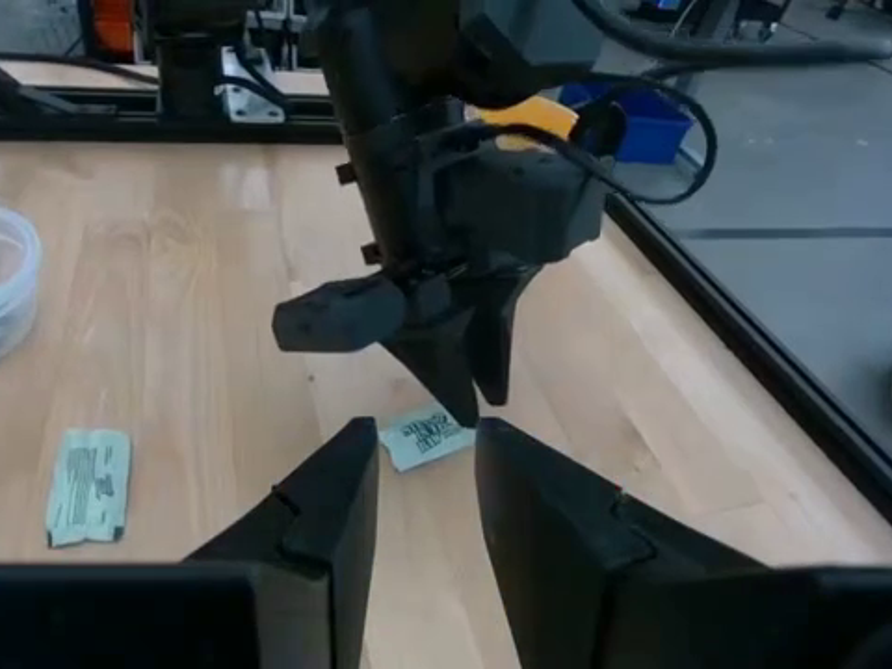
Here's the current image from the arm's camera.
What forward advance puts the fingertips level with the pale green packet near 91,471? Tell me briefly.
I'd say 147 mm.

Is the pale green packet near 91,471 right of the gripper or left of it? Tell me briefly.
Left.

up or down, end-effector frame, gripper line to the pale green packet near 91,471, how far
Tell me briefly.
Estimate: 103 mm down.

